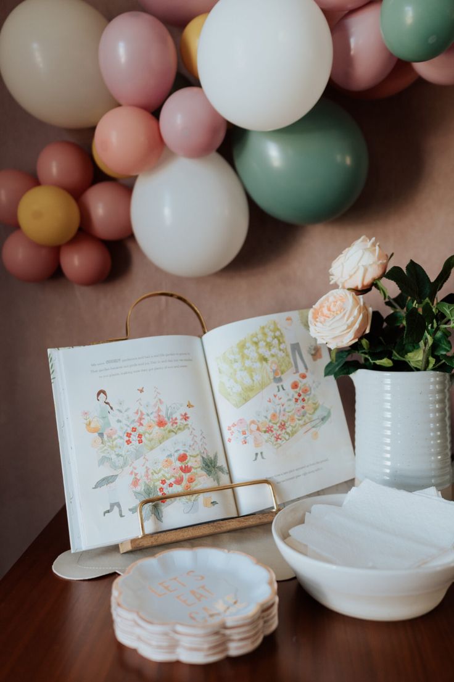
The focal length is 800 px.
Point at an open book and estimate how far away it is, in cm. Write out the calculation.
Location: (193, 424)
Opposite edges: (60, 453), (338, 396)
Size in the image = √((338 − 60)² + (453 − 396)²) = 284 px
True size ≈ 45.6 cm
Depth = focal length × true size ÷ size in the image = 800 × 45.6 ÷ 284 = 128.5 cm
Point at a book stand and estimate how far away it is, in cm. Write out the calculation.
Location: (201, 526)
Opposite edges: (158, 291), (201, 537)
Size in the image = √((201 − 158)² + (537 − 291)²) = 250 px
True size ≈ 37.5 cm
Depth = focal length × true size ÷ size in the image = 800 × 37.5 ÷ 250 = 120.0 cm
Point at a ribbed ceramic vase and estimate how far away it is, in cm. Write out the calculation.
Location: (403, 429)
Opposite edges: (390, 372), (416, 489)
Size in the image = √((416 − 390)² + (489 − 372)²) = 120 px
True size ≈ 18.4 cm
Depth = focal length × true size ÷ size in the image = 800 × 18.4 ÷ 120 = 122.7 cm
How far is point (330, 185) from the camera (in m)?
1.366
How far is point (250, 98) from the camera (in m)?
1.250
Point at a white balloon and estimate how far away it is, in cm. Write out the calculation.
Location: (189, 215)
Opposite edges: (179, 156), (202, 274)
Size in the image = √((202 − 179)² + (274 − 156)²) = 120 px
True size ≈ 21.5 cm
Depth = focal length × true size ÷ size in the image = 800 × 21.5 ÷ 120 = 143.3 cm
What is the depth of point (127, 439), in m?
1.244
